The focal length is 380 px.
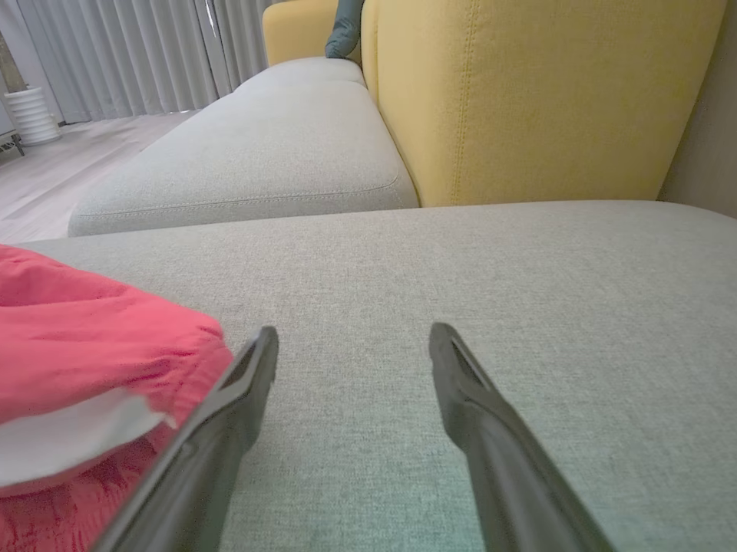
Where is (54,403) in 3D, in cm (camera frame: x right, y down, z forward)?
(-10.3, 4.2, 11.4)

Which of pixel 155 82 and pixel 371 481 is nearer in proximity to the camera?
pixel 371 481

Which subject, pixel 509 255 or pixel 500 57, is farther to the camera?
pixel 500 57

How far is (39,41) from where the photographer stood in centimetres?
303.0

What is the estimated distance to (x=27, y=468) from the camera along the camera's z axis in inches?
4.34

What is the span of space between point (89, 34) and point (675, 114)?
4121 millimetres

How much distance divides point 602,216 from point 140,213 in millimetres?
581

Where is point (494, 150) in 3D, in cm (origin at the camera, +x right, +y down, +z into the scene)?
(15.3, -15.2, 48.1)

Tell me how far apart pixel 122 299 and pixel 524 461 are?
7.15 inches

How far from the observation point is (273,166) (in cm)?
59.5

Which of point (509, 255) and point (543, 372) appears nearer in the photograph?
point (543, 372)

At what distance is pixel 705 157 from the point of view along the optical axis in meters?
0.46

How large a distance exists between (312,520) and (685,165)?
23.46 inches

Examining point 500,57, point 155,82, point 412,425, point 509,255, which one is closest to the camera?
point 412,425

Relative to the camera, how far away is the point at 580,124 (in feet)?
1.51

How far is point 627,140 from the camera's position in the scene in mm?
476

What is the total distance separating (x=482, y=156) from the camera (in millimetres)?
487

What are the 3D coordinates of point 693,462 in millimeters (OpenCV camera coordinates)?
(133, 76, 150)

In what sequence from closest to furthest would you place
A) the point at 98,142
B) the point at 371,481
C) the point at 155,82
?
the point at 371,481 < the point at 98,142 < the point at 155,82

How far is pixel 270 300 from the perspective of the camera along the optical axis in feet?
0.80

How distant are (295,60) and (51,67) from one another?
2440mm

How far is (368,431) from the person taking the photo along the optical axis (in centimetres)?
16.4

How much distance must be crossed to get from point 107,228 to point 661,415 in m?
0.66
